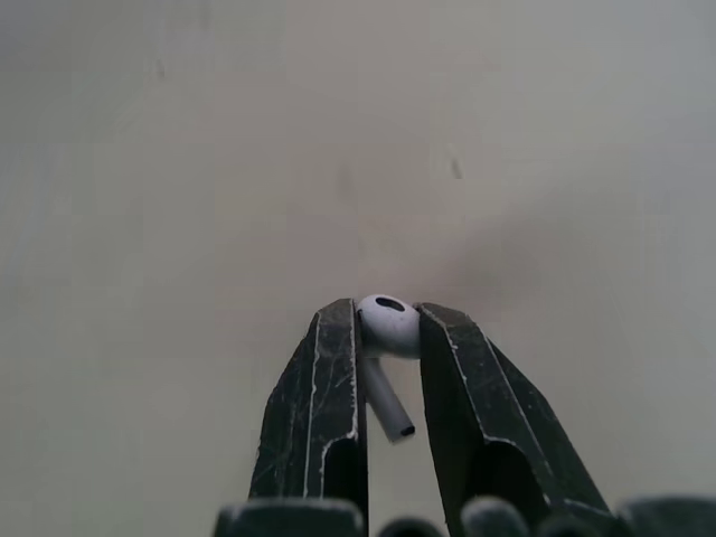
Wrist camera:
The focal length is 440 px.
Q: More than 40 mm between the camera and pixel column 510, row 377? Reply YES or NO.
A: YES
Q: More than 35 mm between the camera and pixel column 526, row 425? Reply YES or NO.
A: YES
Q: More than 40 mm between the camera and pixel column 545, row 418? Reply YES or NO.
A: YES
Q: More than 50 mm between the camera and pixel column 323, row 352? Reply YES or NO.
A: YES
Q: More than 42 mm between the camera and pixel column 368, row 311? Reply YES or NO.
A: YES
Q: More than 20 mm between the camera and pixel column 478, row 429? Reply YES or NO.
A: YES
